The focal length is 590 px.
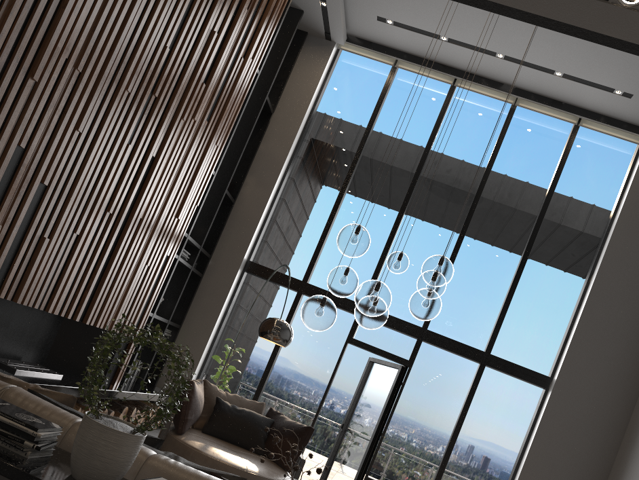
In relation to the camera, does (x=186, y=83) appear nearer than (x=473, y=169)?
Yes

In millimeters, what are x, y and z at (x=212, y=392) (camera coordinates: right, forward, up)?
(-1126, 6069, -1593)

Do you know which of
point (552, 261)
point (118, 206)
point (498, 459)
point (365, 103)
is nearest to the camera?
point (118, 206)

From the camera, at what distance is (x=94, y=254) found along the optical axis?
198 inches

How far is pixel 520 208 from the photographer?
8110 millimetres

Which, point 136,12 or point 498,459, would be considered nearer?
point 136,12

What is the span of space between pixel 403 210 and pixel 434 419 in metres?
2.81

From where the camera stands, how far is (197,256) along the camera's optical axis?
7.61 m

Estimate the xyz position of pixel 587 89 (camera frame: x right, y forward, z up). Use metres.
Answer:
(3.32, 7.82, 1.83)

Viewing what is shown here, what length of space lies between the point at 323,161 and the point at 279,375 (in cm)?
304

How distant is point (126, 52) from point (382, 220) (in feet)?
14.4

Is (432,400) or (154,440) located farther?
(432,400)

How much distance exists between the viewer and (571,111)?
821 centimetres

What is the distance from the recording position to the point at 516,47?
7.66 m

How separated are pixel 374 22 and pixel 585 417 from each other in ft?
18.7

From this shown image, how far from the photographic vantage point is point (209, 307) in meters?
7.88

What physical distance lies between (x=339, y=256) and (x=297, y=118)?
1980 mm

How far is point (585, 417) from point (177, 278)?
533 cm

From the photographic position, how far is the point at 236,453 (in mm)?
5279

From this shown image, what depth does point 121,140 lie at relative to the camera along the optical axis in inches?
195

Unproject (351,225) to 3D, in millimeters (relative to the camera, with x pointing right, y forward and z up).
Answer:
(218, 4204, 98)

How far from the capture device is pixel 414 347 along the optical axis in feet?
25.0

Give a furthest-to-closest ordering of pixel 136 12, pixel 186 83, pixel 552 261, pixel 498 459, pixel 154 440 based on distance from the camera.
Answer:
pixel 552 261
pixel 498 459
pixel 186 83
pixel 136 12
pixel 154 440
